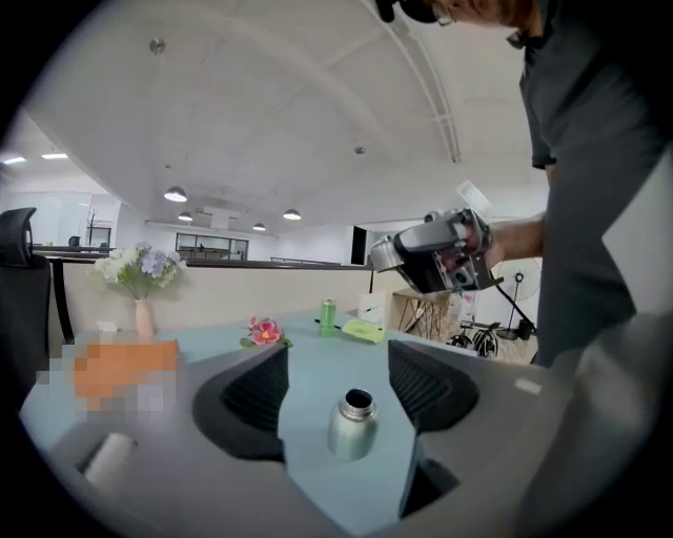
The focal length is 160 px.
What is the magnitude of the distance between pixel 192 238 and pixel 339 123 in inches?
201.86

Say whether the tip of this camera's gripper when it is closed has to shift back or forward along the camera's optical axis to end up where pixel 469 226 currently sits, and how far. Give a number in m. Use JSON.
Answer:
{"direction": "forward", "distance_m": 0.061}

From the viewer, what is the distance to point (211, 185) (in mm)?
3572

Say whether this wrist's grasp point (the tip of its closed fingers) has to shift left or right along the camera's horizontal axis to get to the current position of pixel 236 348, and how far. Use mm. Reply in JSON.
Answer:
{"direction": "left", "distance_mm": 333}

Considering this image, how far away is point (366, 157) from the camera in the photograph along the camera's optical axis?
10.045ft

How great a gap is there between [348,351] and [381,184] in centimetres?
410.3

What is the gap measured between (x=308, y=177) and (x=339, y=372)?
4410 mm

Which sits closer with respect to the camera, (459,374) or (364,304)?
(459,374)

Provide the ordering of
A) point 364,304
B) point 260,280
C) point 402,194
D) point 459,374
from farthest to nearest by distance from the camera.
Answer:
point 402,194
point 364,304
point 260,280
point 459,374

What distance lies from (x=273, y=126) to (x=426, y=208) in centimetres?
356.3

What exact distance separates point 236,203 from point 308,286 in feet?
17.729

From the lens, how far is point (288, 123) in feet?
7.001

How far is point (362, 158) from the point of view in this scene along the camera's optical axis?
10.194 feet

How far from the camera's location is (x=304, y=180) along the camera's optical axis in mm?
3941

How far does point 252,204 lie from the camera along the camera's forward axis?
4.696 m

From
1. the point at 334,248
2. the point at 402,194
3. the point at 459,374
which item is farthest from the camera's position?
the point at 334,248

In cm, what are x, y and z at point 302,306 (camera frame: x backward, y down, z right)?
(-88.3, 22.1, -20.2)

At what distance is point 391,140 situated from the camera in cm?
251.1

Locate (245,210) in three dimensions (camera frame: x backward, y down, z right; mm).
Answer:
(-4726, -1937, -3092)

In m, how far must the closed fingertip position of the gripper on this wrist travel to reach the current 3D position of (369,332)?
0.530

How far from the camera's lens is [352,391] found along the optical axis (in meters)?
0.192

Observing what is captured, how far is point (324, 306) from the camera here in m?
0.593

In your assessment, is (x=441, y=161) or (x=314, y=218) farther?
(x=314, y=218)

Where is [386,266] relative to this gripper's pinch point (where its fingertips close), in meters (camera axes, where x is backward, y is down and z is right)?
(-0.062, -0.055, 0.047)

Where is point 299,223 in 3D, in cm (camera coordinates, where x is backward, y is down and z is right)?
(-512.8, -150.8, -128.6)

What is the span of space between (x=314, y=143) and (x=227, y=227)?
3760mm

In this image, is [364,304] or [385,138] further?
[385,138]
